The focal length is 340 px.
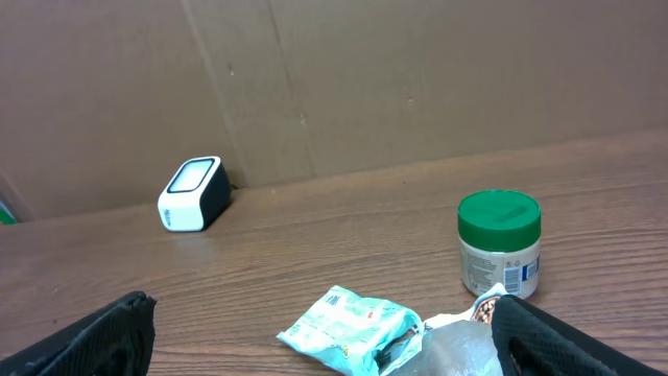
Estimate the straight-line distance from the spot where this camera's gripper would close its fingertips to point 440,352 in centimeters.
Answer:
16.8

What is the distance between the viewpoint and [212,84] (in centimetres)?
61.4

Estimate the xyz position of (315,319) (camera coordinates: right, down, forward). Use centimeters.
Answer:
(-1.4, 12.0, 30.6)

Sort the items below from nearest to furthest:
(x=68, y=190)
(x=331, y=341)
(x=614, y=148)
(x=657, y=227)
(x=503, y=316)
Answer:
(x=503, y=316) < (x=331, y=341) < (x=657, y=227) < (x=614, y=148) < (x=68, y=190)

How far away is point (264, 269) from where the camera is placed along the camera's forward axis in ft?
1.419

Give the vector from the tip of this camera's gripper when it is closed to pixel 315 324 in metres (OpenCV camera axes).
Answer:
(-0.013, 0.087, 0.205)

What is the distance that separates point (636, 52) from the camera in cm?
48.8

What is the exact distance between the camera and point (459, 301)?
319mm

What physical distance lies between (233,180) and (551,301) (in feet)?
1.896

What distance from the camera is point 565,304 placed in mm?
289

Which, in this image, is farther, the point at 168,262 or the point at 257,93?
the point at 257,93

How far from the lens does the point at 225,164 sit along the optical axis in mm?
686

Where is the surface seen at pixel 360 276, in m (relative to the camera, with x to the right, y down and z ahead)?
(0.033, 0.101, 0.382)

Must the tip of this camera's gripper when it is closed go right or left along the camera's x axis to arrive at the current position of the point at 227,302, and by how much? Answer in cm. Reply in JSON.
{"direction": "left", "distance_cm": 12.1}

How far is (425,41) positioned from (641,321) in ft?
1.422

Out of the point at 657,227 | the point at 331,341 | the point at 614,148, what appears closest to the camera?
the point at 331,341

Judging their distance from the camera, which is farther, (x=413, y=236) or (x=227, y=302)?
(x=413, y=236)

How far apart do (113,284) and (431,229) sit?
0.452m

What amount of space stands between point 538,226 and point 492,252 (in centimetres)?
4.2

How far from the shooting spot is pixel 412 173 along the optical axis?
0.580m

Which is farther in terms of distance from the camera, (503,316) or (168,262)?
(168,262)

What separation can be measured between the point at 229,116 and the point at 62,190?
49.8cm

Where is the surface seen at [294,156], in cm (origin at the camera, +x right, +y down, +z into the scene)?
(-6.9, -5.9, 65.2)

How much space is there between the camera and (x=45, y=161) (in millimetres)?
765

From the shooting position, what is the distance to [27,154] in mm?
763

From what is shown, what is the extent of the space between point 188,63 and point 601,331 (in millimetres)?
667

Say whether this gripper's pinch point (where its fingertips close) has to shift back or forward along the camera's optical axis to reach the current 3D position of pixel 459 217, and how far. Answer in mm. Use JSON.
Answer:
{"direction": "forward", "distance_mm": 204}
